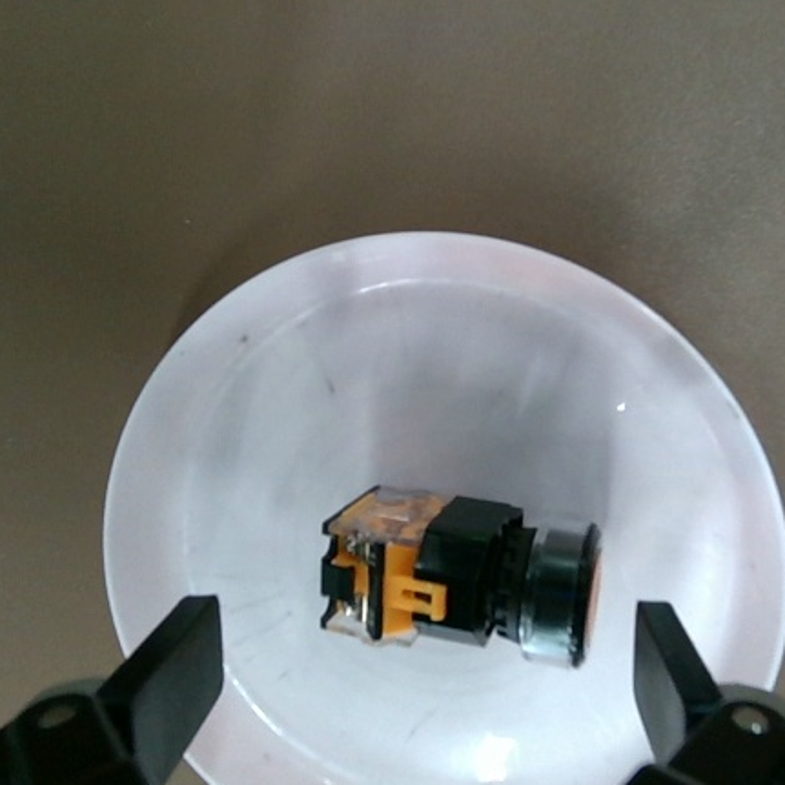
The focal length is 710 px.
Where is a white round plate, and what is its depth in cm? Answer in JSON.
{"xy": [447, 363], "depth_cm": 19.2}
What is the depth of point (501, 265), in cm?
17.9
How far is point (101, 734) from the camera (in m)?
0.102
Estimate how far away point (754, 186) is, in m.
0.180
